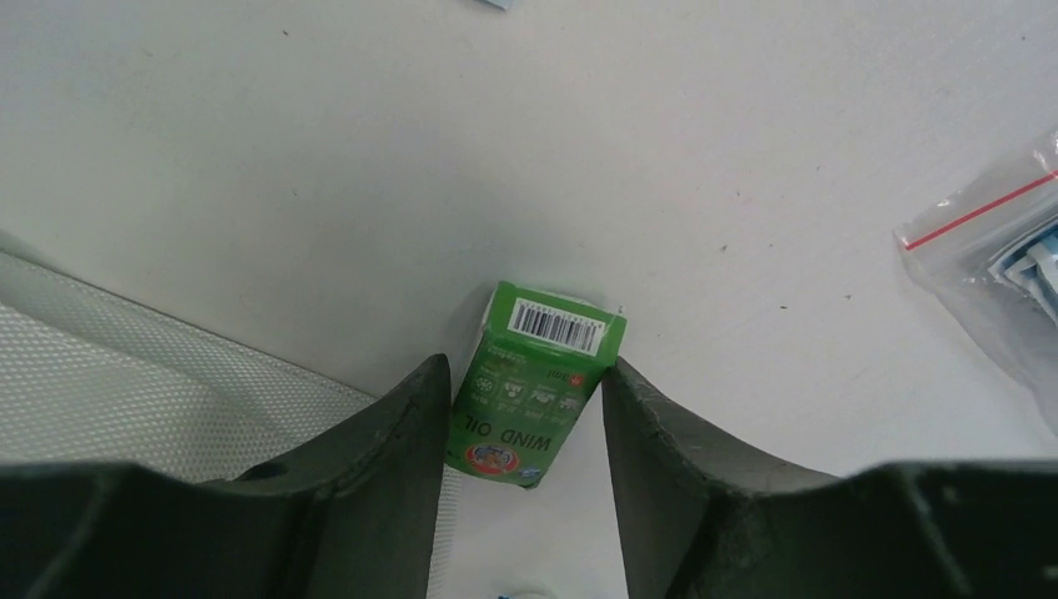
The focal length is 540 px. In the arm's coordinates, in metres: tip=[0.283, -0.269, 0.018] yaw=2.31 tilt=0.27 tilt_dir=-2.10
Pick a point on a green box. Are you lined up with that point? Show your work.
Green box: at (539, 381)
Where the gripper would land: (525, 366)
Error right in the picture ≈ 0.005 m
Error up in the picture ≈ 0.006 m (measured parallel to the ground, though from here the point appears below the landing spot)
Picture right, in the arm's axes = (cos(yaw), sin(yaw)) = (cos(2.31), sin(2.31)) = (-0.674, 0.739)
Picture up, in the arm's axes = (-sin(yaw), cos(yaw)) = (-0.739, -0.674)
Move = error right · picture right + error up · picture up = 0.005 · (-0.674, 0.739) + 0.006 · (-0.739, -0.674) = (-0.008, 0.000) m
Target = tip + move = (0.283, -0.269) + (-0.008, 0.000) = (0.275, -0.269) m
Length of the move = √((-0.008)² + 0.000²) = 0.008 m
Lined up (within 0.02 m)? 0.008 < 0.02, so yes
